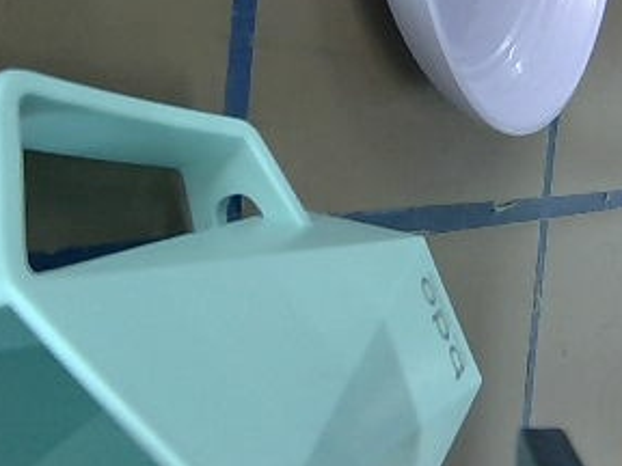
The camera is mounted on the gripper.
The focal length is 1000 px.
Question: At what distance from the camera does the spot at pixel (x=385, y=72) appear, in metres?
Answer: 0.297

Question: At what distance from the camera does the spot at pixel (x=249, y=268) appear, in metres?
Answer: 0.159

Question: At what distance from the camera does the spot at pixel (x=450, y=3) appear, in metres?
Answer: 0.318

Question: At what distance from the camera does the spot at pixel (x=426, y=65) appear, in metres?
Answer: 0.280

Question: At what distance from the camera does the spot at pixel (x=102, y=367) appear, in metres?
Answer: 0.125

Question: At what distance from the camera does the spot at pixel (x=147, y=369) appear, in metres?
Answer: 0.130

